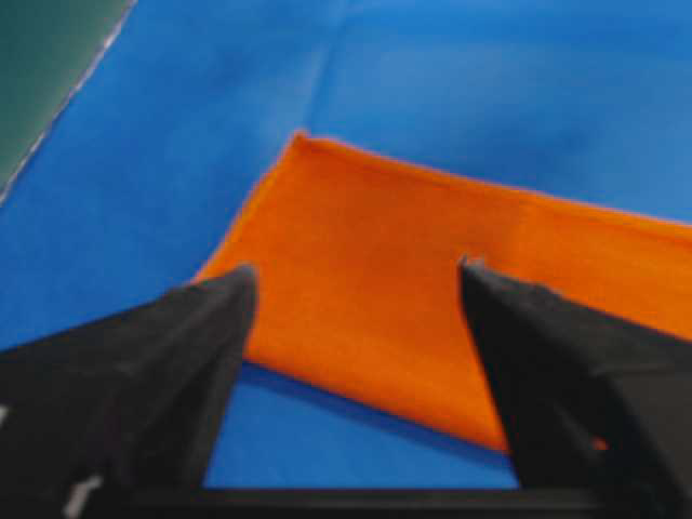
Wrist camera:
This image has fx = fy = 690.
Say which is more distant from the camera: the point at (x=40, y=353) or the point at (x=394, y=451).
(A) the point at (x=394, y=451) (B) the point at (x=40, y=353)
Answer: A
How far does the camera sit from the point at (x=543, y=446)?
(A) 12.6 centimeters (B) 25.5 centimeters
Answer: A
Estimate the camera's range to the point at (x=657, y=389).
(A) 5.5 centimeters (B) 8.9 centimeters
Answer: B
Answer this for the image: the point at (x=491, y=227) closer to the camera than the point at (x=625, y=462)?
(A) No (B) Yes
Answer: A
What's the camera's distance to the point at (x=690, y=164)?
(A) 61.3 centimeters (B) 39.2 centimeters
Answer: B
What is the distance between the point at (x=657, y=389) and the point at (x=40, y=353), measured point to point?
(A) 17.6 centimeters (B) 76.3 centimeters (C) 36.7 centimeters (D) 8.5 centimeters
Answer: D
